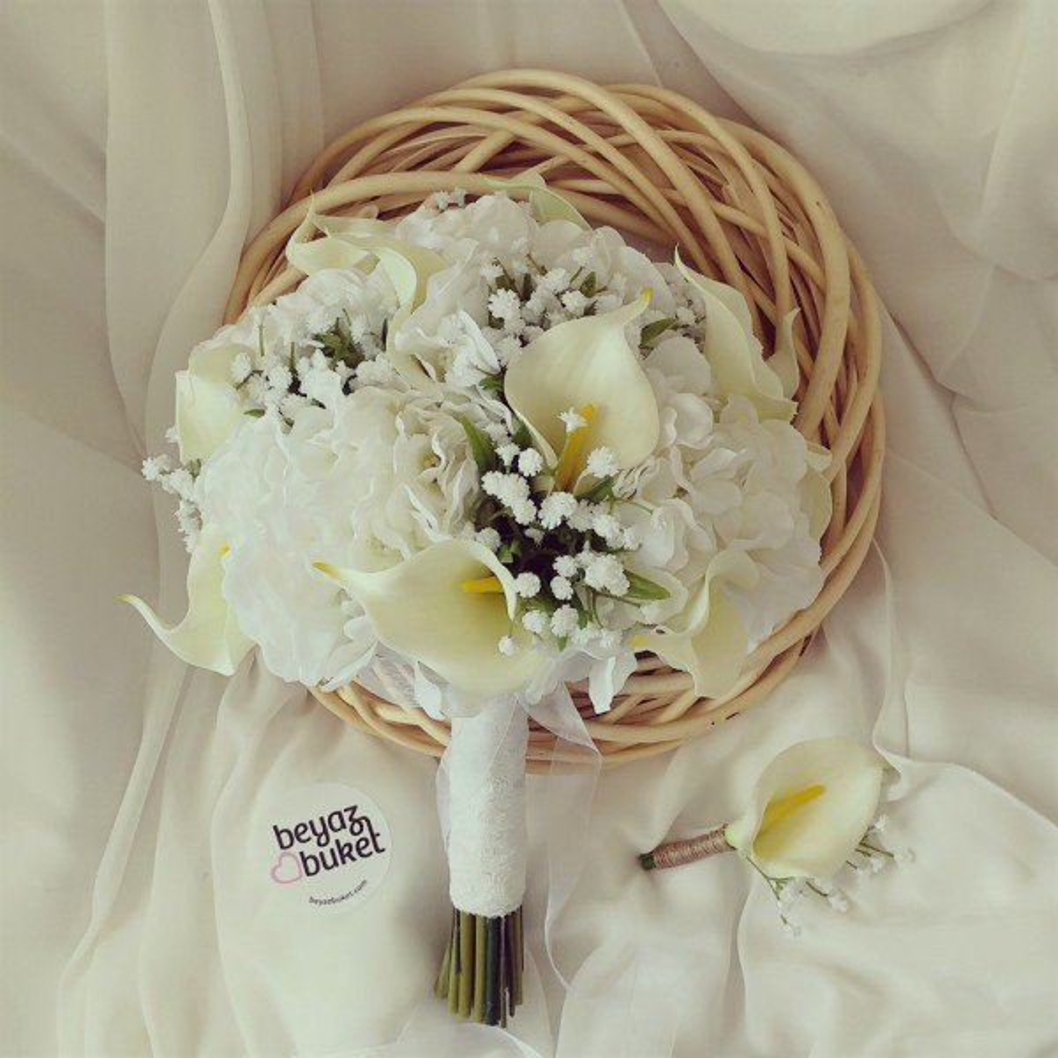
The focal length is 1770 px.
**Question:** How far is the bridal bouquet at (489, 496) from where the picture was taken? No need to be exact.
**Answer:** 0.64 metres

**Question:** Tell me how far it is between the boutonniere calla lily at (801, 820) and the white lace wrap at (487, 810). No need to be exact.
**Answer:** 0.15 metres

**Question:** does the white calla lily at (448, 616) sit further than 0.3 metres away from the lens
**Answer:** yep

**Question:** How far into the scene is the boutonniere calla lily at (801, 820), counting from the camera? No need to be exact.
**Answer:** 0.81 metres

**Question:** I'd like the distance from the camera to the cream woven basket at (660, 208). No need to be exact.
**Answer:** 0.80 metres

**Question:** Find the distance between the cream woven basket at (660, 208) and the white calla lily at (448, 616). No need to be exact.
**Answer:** 0.26 metres

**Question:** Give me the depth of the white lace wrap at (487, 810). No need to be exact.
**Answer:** 0.78 metres

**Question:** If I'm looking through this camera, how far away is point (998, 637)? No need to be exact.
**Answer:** 0.83 metres

